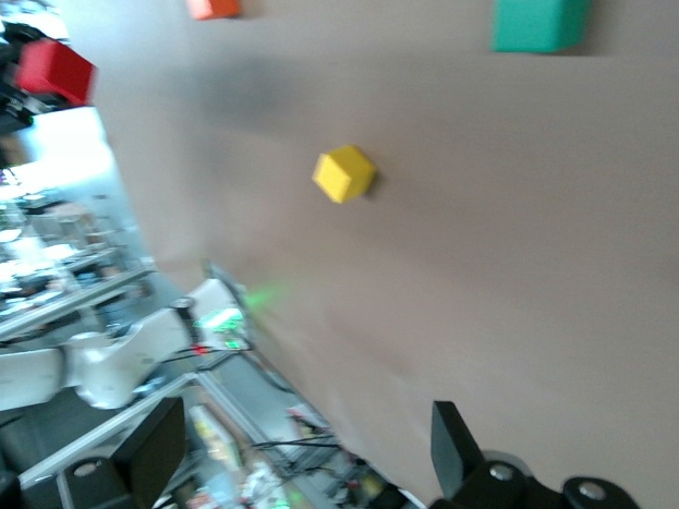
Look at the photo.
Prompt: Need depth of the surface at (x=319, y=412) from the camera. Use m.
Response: Approx. 1.010 meters.

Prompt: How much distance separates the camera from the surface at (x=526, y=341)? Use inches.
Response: Approx. 19.0 inches.

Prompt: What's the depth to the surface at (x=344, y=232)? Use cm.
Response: Approx. 65.0 centimeters.

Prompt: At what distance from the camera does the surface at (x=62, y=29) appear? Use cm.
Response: Approx. 125.1 centimeters.

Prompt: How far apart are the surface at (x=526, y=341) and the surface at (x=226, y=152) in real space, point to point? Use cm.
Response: Approx. 62.9 centimeters.

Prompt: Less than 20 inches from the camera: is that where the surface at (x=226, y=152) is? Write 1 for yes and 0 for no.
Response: 0

